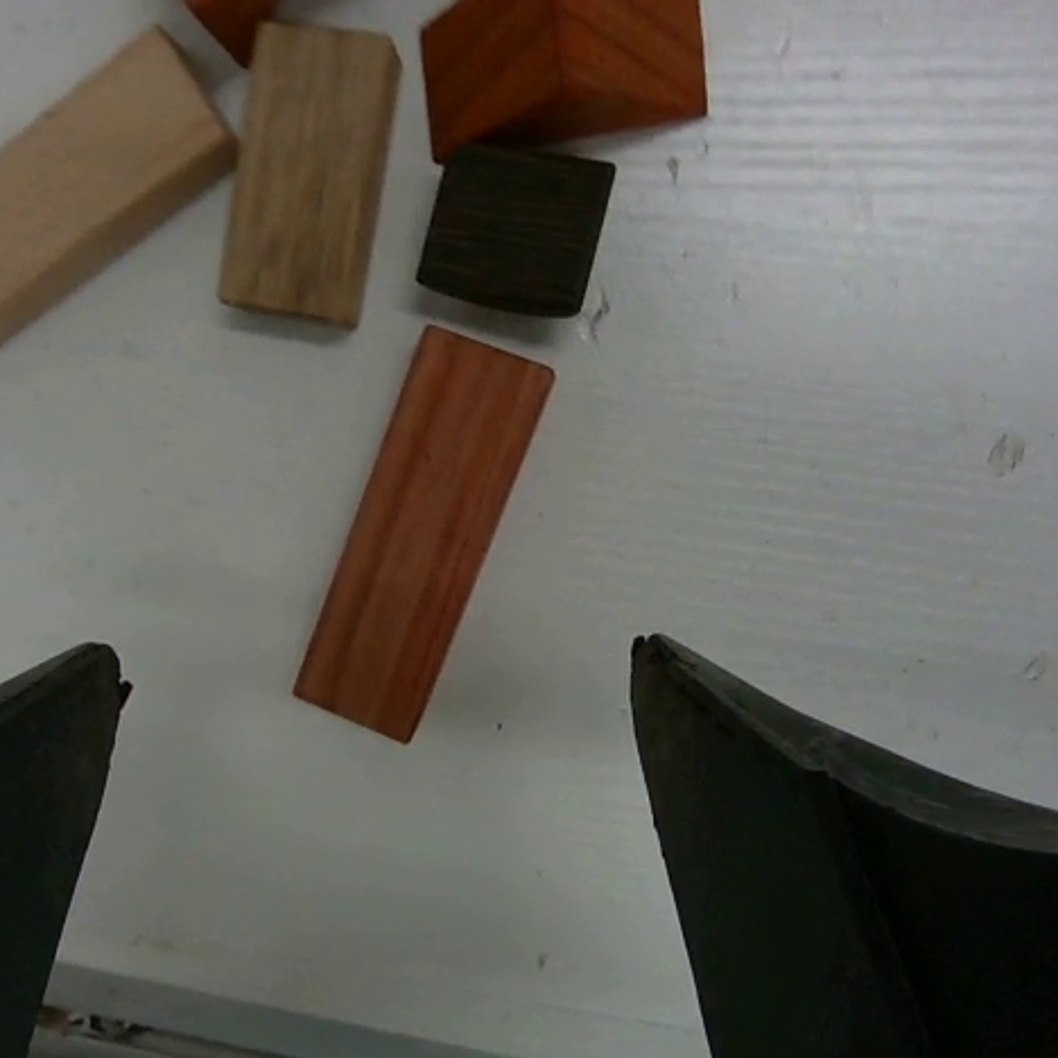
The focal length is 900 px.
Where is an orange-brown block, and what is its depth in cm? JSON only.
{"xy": [469, 412], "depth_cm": 19.1}
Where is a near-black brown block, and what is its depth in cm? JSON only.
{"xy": [518, 215], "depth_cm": 18.1}
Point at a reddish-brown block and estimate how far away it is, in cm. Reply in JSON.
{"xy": [523, 73], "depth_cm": 17.3}
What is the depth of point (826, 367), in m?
0.189
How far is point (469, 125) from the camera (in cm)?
18.7
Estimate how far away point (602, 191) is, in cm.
17.8
